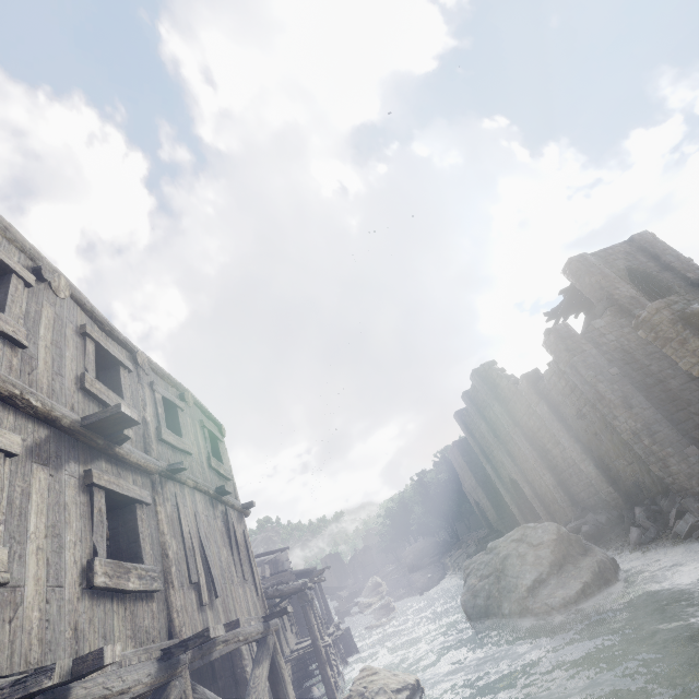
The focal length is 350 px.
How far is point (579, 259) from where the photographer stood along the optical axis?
2191 cm

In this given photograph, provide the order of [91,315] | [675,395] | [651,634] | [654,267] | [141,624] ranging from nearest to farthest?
[141,624], [91,315], [651,634], [675,395], [654,267]

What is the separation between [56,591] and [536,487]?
31.0 metres

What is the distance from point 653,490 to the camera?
1695 cm

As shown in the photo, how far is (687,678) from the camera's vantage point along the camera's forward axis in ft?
25.9

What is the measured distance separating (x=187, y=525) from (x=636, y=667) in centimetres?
1202

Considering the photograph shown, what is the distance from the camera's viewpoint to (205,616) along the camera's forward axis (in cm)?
582

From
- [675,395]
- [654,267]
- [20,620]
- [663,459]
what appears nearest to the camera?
[20,620]

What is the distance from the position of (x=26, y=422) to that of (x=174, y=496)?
319cm

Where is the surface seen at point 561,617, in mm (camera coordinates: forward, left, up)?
(12781, -7769, -9806)

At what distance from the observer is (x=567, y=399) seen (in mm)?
20312

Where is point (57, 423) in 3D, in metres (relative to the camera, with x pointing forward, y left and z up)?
(4.32, 3.61, -0.91)

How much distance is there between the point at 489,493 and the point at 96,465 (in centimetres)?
4077

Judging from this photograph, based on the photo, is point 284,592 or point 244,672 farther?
point 284,592

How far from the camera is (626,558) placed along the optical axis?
15734 mm

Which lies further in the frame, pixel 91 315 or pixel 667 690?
pixel 667 690

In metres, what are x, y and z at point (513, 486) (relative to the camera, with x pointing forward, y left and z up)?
(31.56, -14.84, -12.38)

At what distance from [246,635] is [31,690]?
17.5 feet

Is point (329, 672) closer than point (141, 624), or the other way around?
point (141, 624)

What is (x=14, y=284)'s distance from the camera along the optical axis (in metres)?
4.72

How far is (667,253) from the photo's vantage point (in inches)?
846

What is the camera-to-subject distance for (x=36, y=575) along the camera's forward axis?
10.8 ft

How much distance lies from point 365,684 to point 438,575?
38.8 meters
